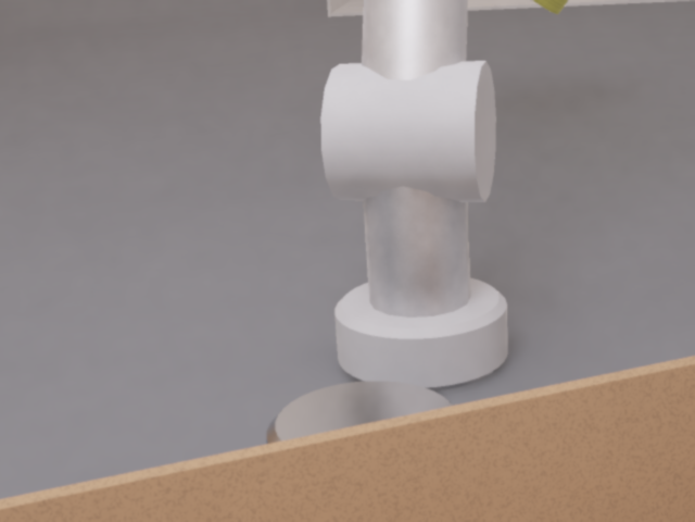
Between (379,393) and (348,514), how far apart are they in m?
0.122

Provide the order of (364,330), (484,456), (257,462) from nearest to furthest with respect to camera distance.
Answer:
(257,462) → (484,456) → (364,330)

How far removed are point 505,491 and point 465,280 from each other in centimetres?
20.7

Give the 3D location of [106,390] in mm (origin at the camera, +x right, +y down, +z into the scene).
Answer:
(-129, 70, 631)

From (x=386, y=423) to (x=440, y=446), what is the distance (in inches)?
0.85

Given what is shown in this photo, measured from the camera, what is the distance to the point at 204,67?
1714mm

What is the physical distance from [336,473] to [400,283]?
0.712 feet

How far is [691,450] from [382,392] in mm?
140

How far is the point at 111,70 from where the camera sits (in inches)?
68.98

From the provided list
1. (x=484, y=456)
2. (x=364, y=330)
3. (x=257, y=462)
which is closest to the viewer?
(x=257, y=462)

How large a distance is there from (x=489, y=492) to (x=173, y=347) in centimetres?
30.6

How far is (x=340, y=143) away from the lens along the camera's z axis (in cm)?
58.0

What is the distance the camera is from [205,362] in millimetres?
660

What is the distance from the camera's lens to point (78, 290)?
31.21 inches

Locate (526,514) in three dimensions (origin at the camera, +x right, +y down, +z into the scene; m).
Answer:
(0.065, 0.093, 0.429)

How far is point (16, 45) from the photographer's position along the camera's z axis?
211.9cm

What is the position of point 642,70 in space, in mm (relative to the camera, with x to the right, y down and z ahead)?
(368, -238, 1464)

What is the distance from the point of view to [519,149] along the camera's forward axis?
1.101 metres

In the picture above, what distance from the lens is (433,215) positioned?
59.2 centimetres

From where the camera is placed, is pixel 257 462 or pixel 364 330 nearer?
pixel 257 462

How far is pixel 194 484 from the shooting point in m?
0.383
